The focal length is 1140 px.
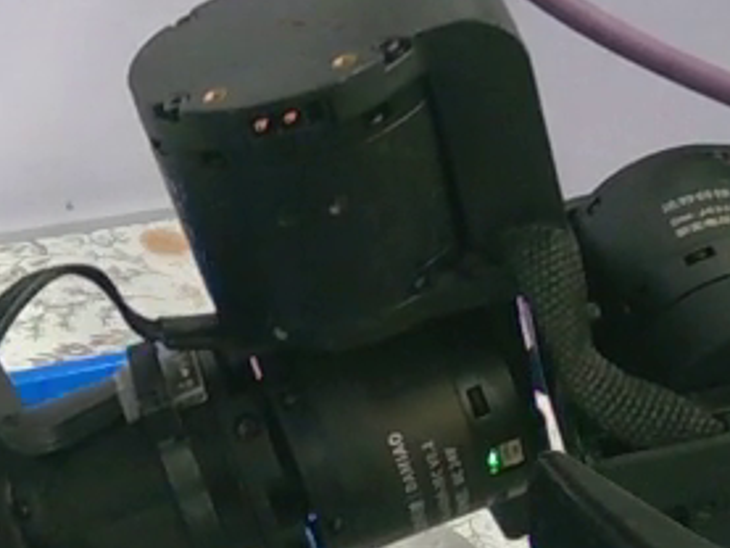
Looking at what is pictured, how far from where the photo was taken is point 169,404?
22.7 cm

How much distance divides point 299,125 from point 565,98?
85.3cm

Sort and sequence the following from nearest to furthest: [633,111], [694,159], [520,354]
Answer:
[520,354] → [694,159] → [633,111]

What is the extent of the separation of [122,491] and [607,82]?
81.4cm

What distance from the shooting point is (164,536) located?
22.4 cm

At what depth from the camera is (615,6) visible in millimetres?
954

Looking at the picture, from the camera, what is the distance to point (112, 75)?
0.868 meters

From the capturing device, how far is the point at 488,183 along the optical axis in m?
0.205

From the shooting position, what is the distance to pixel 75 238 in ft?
2.908

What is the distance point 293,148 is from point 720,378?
0.302ft

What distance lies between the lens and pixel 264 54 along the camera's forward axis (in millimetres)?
196

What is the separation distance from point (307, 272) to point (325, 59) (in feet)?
0.123

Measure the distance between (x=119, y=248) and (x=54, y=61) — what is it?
0.155 meters

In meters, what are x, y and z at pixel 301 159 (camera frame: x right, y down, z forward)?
(-0.011, -0.019, 0.189)

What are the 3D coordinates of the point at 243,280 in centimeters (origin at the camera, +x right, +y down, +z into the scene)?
(-2.3, 0.1, 20.6)

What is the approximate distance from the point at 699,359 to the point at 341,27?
0.089m

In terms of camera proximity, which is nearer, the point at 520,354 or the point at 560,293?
the point at 560,293

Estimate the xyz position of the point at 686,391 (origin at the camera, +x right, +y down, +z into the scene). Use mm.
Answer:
(59, 22, 218)

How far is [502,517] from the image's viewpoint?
0.250m

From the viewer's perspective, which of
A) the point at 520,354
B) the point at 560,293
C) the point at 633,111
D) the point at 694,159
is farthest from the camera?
the point at 633,111

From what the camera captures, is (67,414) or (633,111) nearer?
(67,414)

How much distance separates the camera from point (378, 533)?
0.236m
